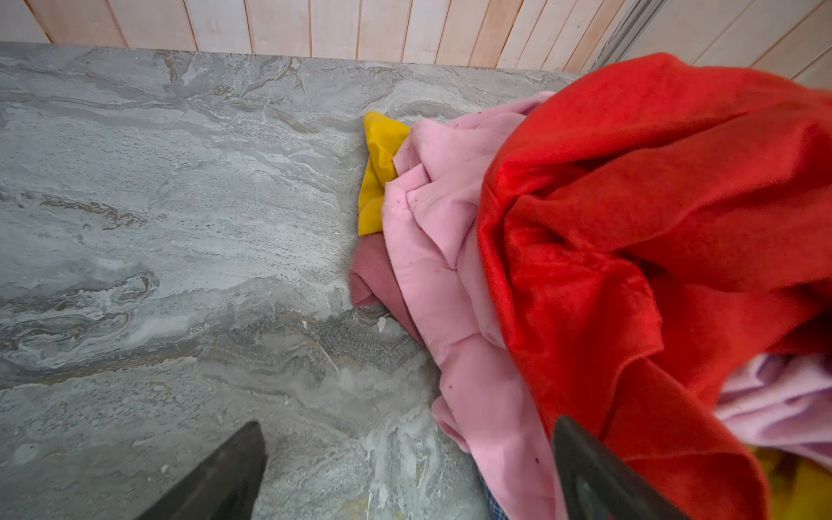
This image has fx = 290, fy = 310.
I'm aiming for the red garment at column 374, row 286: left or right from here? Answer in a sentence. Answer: In the photo, the red garment at column 374, row 286 is found to the left of the gripper.
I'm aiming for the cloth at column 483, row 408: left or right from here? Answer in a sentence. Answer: In the photo, the cloth at column 483, row 408 is found to the right of the gripper.
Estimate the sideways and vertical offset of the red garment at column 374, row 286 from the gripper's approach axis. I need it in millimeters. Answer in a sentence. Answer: Move the gripper 25 mm to the left and 28 mm down.
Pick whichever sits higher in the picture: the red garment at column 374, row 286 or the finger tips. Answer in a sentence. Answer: In the picture, the red garment at column 374, row 286 appears higher than the finger tips.
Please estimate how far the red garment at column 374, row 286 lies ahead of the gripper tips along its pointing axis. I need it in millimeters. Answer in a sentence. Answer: The axial distance from the jaws to the red garment at column 374, row 286 is 137 mm.
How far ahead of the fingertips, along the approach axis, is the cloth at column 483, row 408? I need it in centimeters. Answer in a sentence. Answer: To be level with the cloth at column 483, row 408, the gripper must still advance 6.9 cm.
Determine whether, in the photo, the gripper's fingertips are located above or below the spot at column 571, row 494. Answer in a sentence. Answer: The gripper's fingertips appear above the spot at column 571, row 494 in the photo.
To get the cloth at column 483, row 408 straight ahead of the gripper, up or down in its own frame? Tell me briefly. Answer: Go down.
